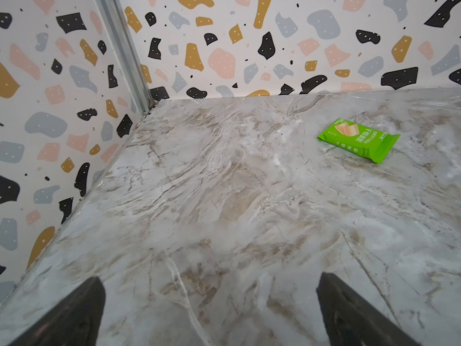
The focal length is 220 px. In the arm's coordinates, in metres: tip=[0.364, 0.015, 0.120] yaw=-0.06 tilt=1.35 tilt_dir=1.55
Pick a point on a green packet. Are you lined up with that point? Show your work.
Green packet: at (363, 141)
Going straight down, the gripper lands: below the image
Offset right in the image ≈ 0.189 m
Offset up in the image ≈ 0.198 m
Image right, in the arm's axes = (cos(yaw), sin(yaw)) = (cos(-0.06), sin(-0.06)) = (0.998, -0.060)
Image up, in the arm's axes = (-sin(yaw), cos(yaw)) = (0.060, 0.998)
Move = offset right · image right + offset up · image up = 0.189 · (0.998, -0.060) + 0.198 · (0.060, 0.998) = (0.201, 0.186) m
Target = tip + move = (0.364, 0.015) + (0.201, 0.186) = (0.565, 0.201) m
Length of the move = √(0.201² + 0.186²) = 0.274 m
Lined up (within 0.02 m)? 0.274 ≥ 0.02, so no
